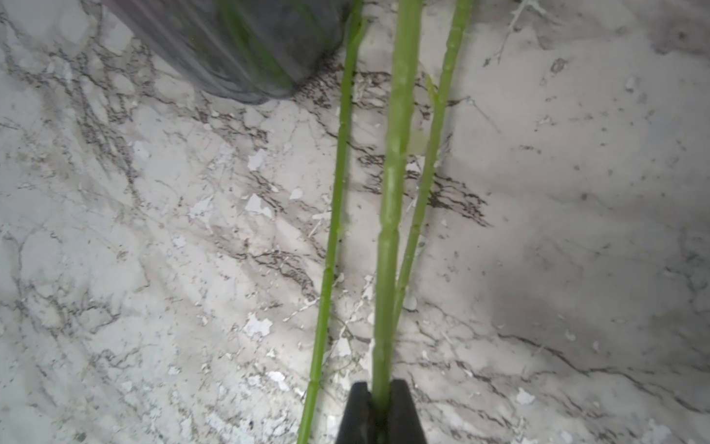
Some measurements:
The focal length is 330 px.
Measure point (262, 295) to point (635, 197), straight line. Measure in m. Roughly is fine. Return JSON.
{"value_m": 0.18}

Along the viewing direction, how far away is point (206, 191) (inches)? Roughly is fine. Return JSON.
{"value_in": 8}

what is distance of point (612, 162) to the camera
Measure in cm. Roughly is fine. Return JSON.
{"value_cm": 14}

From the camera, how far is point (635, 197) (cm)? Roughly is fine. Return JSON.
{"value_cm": 13}

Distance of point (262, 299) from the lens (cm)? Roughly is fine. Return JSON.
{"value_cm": 18}

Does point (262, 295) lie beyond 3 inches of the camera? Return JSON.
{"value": true}

